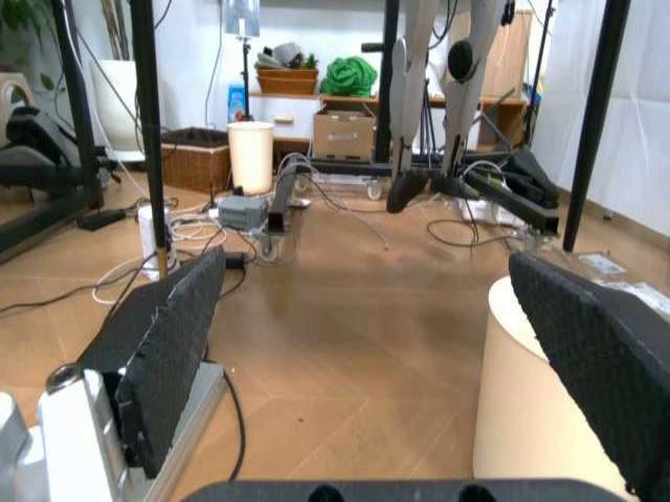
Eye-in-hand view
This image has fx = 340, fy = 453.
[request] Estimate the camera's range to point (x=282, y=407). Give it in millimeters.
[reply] 685
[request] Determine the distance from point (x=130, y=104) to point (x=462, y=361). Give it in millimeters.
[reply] 2194
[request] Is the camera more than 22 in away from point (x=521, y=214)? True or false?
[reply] True.
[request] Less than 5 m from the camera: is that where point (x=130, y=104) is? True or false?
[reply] True.
